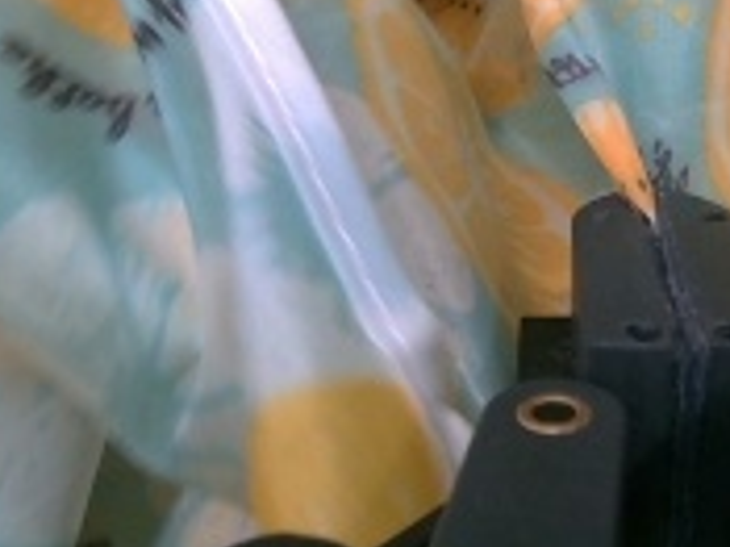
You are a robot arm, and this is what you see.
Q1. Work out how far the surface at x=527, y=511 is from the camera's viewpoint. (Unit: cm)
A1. 6 cm

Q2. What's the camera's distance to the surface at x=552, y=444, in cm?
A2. 7 cm

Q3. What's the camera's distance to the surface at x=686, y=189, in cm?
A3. 11 cm

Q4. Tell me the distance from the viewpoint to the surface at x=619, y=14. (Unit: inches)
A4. 4 in

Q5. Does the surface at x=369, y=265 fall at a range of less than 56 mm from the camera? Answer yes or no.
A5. No

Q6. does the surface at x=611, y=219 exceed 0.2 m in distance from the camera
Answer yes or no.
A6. No

